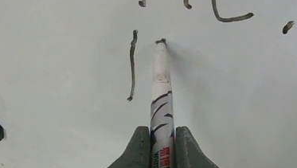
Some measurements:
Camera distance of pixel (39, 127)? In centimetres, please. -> It's 26.0 centimetres away.
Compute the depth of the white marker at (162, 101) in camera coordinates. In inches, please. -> 5.6 inches, roughly.
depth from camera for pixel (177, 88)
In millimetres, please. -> Looks like 194 millimetres.
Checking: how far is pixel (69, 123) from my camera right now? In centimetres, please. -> 24.4 centimetres.
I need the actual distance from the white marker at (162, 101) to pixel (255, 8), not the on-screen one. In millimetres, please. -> Best guess: 62 millimetres.
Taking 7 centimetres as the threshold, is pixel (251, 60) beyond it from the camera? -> Yes.
